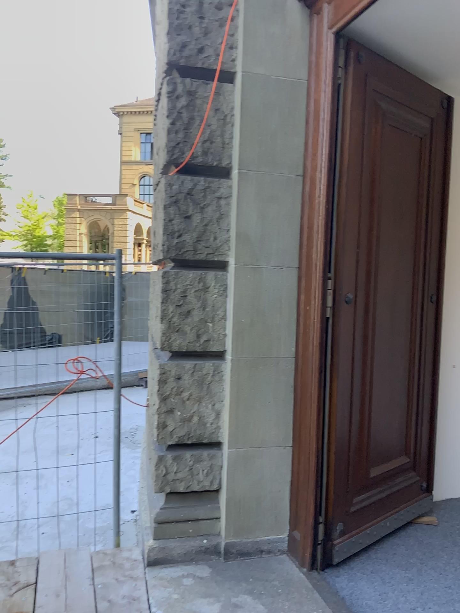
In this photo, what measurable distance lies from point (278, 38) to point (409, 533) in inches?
121

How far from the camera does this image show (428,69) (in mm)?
3143

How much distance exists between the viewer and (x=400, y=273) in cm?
313

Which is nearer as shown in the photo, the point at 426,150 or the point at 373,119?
the point at 373,119

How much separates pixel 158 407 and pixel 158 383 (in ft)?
0.44

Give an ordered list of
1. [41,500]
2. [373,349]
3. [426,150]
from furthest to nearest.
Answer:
1. [41,500]
2. [426,150]
3. [373,349]

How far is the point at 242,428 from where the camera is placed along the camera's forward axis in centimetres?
284

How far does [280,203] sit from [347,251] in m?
0.45

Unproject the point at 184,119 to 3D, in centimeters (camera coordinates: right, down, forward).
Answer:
(-24, -98, 278)

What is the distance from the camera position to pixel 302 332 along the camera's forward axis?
2.84 metres

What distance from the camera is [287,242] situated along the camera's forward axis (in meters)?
2.83

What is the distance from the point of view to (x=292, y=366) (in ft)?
9.40

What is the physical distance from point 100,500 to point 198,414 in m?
1.70

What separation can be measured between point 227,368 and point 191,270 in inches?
22.7

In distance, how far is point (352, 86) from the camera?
106 inches

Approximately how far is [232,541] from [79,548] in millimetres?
966

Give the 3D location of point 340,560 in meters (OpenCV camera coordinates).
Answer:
(0.63, 1.47, 2.87)

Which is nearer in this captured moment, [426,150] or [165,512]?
[165,512]

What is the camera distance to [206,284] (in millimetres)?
2811

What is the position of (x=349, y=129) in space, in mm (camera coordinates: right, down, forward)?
(643, -909, 2715)

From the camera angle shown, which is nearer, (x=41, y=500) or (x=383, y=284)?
(x=383, y=284)

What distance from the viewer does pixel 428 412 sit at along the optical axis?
11.1 ft

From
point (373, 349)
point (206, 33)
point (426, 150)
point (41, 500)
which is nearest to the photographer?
point (206, 33)
